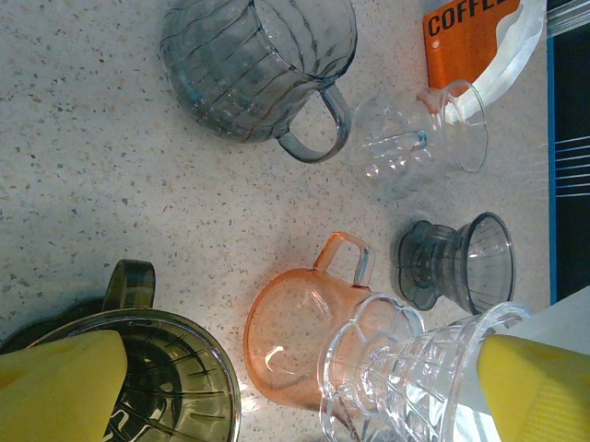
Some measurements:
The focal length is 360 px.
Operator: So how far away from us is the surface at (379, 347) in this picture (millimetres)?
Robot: Around 209 millimetres.
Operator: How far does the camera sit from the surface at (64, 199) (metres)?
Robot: Around 0.200 metres.
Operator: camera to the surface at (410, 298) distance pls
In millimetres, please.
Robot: Around 373 millimetres.
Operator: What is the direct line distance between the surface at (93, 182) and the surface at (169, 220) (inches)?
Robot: Around 2.0 inches.
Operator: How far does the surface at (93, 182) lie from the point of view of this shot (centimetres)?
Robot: Around 21.0 centimetres.
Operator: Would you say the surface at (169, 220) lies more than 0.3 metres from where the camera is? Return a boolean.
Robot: False
